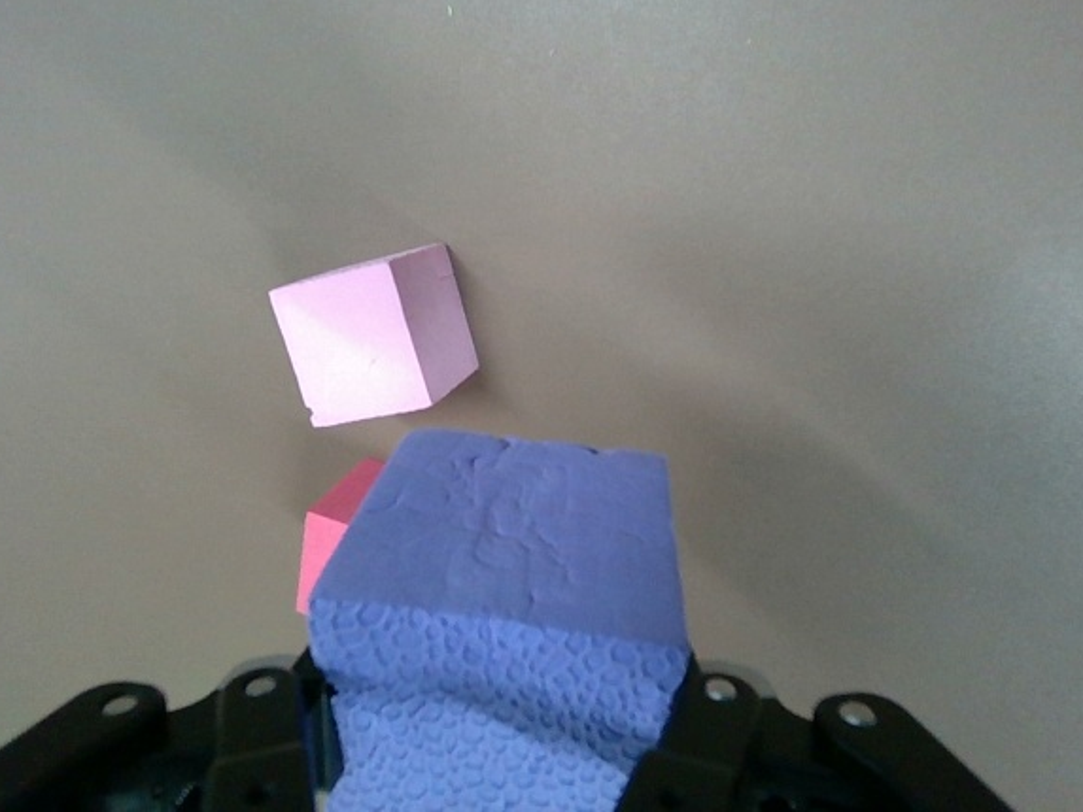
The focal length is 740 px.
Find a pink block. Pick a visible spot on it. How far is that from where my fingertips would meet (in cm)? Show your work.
Where the fingertips would meet: at (510, 643), depth ≈ 16.4 cm
Pink block: at (375, 331), depth ≈ 30.1 cm
Ahead = object depth - fingertip depth = 30.1 - 16.4 = 13.7 cm
Right of the fingertips ≈ -6.4 cm
Down from the fingertips ≈ -7.7 cm
Total distance = sqrt(ahead^2 + right^2 + down^2) = sqrt(13.7^2 + (-6.4)^2 + (-7.7)^2) = 17.0 cm
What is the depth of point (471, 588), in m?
0.119
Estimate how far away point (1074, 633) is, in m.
0.330
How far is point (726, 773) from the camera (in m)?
0.088
